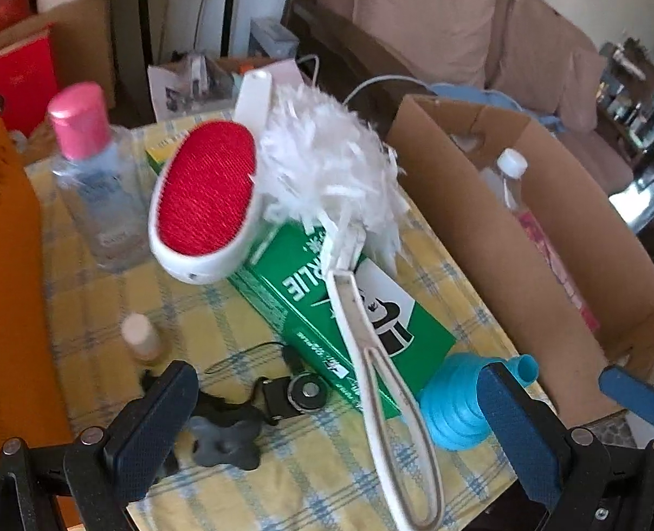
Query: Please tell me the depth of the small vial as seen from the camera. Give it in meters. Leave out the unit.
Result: 0.162
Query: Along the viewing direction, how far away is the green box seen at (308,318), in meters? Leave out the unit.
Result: 0.171
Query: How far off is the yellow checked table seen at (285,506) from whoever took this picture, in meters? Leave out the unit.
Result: 0.153
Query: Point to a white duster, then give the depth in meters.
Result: (340,203), 0.175 metres
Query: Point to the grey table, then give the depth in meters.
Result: not in this picture
